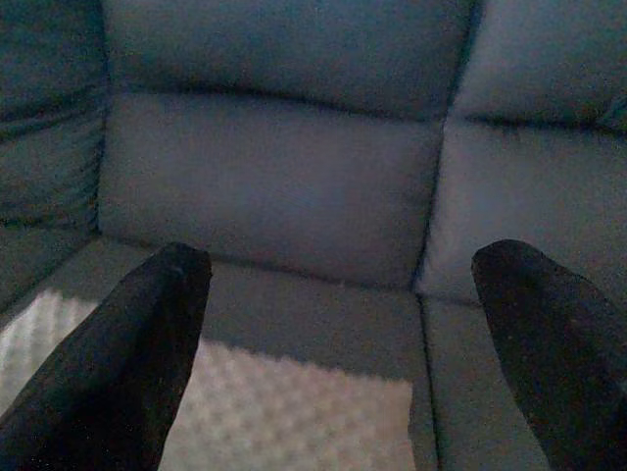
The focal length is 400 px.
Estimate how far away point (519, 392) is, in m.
0.080
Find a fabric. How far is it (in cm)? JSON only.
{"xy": [318, 191], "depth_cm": 59.2}
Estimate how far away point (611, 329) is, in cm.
6.2
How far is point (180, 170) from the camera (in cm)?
61.2
